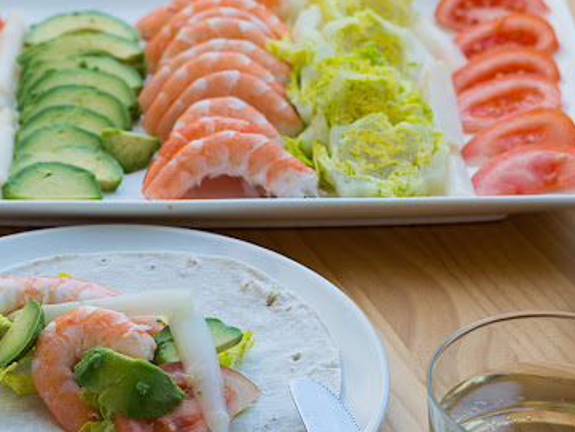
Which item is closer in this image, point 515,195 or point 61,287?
point 61,287

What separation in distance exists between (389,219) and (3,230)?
0.85 m

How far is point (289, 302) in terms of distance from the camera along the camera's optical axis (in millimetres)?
2074

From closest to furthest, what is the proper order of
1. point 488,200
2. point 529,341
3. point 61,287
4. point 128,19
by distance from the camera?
point 529,341 → point 61,287 → point 488,200 → point 128,19

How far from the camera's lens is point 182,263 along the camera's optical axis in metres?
2.18

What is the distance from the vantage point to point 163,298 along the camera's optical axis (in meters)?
1.84

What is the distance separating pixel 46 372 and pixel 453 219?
107 centimetres

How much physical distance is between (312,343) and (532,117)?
3.24ft

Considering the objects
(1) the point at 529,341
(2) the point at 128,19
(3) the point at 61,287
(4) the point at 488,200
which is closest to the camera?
(1) the point at 529,341

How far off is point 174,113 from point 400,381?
0.97m

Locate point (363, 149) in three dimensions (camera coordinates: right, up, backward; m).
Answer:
(0.17, 0.15, -2.53)

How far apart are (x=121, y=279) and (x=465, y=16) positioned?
1.54m

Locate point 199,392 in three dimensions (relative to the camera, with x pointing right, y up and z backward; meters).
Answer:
(-0.14, -0.28, -1.74)

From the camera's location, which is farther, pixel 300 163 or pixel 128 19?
pixel 128 19

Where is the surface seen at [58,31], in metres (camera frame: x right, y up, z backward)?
(-0.64, 0.51, -3.10)

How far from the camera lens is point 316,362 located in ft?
6.32

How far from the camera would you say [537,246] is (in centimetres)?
245

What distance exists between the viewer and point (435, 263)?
7.83 ft

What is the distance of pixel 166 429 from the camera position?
1717mm

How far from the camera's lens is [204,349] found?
177 cm

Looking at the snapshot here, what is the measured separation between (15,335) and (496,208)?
108 centimetres

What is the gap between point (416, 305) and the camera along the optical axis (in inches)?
89.3
